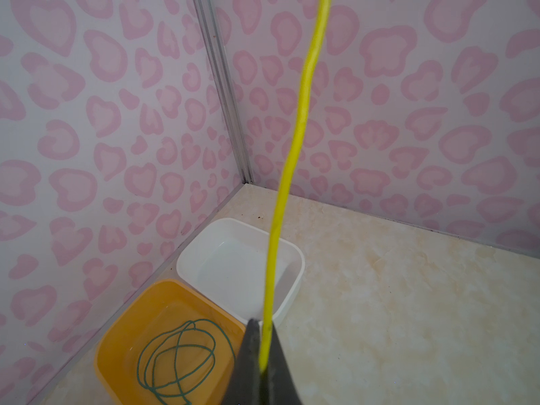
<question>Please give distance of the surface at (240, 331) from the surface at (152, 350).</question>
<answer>7.1 in</answer>
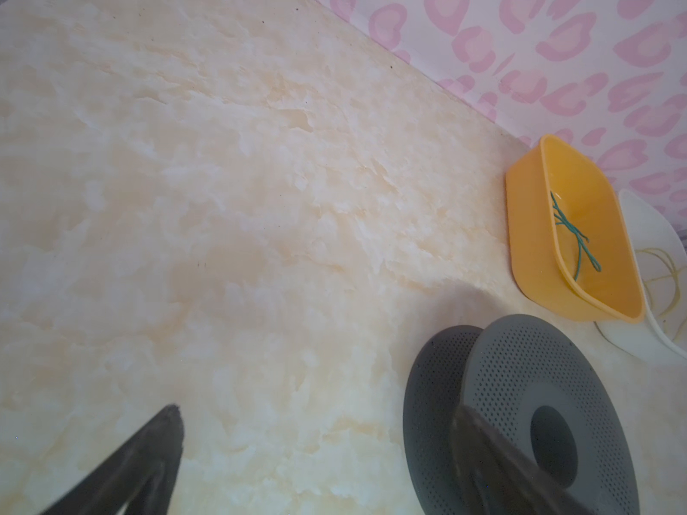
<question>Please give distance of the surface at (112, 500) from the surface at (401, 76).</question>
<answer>20.5 in</answer>
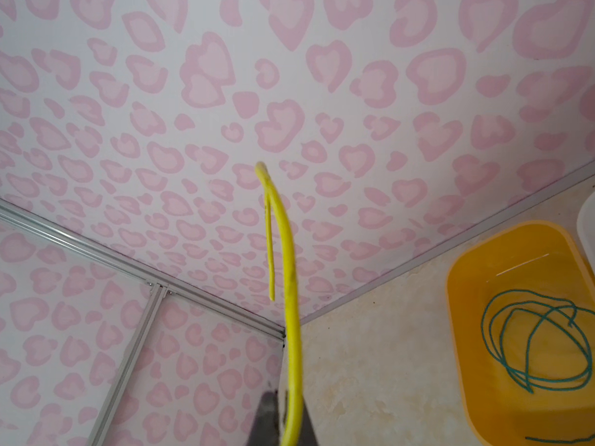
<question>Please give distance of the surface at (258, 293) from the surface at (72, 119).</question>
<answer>22.9 in</answer>
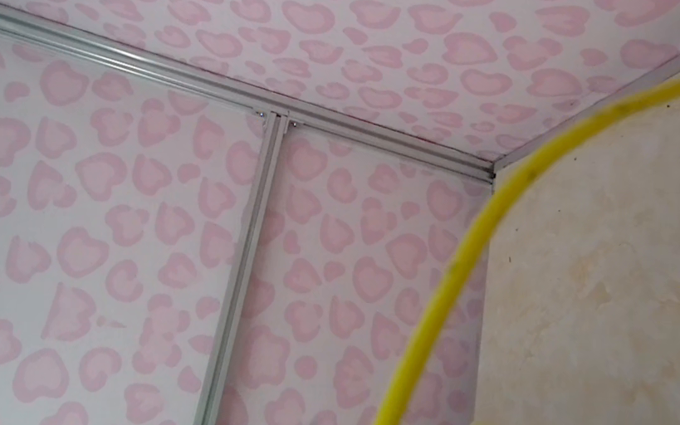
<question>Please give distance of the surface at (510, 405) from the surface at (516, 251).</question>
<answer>8.0 in</answer>
